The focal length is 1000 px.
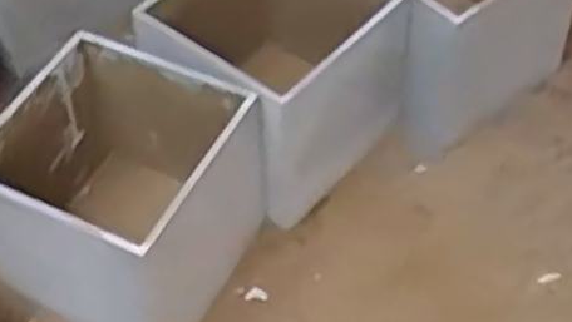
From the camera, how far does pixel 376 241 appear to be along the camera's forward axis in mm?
586

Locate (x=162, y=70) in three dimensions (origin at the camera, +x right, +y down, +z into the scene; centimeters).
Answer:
(-6.6, -4.8, 53.9)

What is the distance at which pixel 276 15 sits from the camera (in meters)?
0.648

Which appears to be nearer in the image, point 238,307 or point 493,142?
point 238,307

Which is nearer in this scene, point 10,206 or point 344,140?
point 10,206

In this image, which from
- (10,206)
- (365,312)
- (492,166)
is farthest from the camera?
(492,166)

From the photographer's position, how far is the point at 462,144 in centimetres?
62.6

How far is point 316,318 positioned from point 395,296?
0.047 metres

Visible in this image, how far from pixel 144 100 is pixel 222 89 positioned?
0.063 metres

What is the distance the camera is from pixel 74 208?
60.7cm

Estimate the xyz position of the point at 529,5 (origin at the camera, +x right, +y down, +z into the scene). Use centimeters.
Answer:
(14.2, -9.1, 58.6)

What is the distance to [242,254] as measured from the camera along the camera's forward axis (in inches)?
22.76

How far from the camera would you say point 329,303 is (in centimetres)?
55.9

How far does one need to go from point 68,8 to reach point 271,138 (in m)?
0.210

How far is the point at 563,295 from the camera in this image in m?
0.558

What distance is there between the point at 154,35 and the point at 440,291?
0.214m

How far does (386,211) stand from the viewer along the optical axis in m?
0.598

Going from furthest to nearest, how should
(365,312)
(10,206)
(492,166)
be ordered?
(492,166), (365,312), (10,206)

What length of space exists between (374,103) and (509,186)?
96mm

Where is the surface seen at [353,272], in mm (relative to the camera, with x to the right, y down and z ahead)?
(38, 64, 572)

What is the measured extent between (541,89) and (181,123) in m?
0.247

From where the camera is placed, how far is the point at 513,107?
0.647 metres
